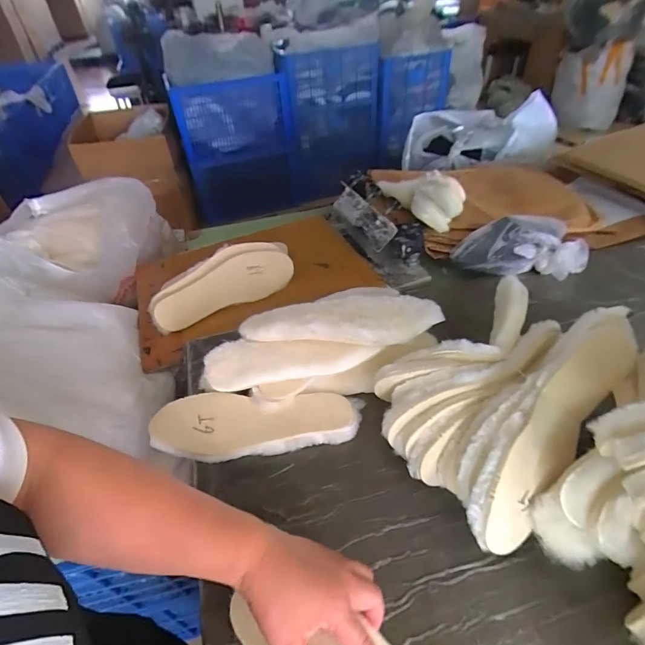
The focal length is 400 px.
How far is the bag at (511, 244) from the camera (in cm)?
78.6
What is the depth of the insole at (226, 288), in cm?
80.0
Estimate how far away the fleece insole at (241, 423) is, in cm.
56.0
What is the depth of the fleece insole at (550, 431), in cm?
45.2
